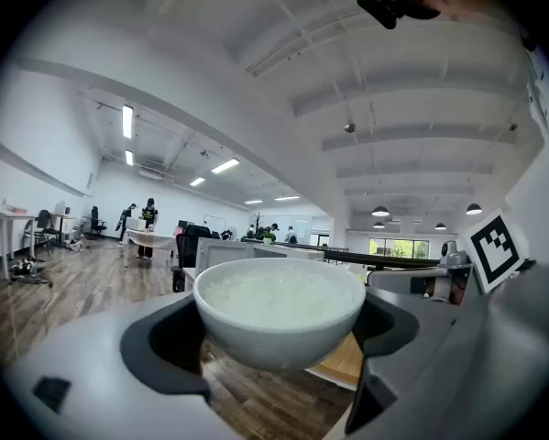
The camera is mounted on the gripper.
Q: Of pixel (383, 211) and pixel (365, 139), which sits deeper in the scene?
A: pixel (383, 211)
Q: how much further back is pixel (317, 144) compared to pixel (244, 104)
A: about 178 cm
Q: Estimate depth: pixel (287, 138).
A: about 240 cm
Q: Distance, pixel (287, 138) to pixel (350, 187)?
A: about 396 cm
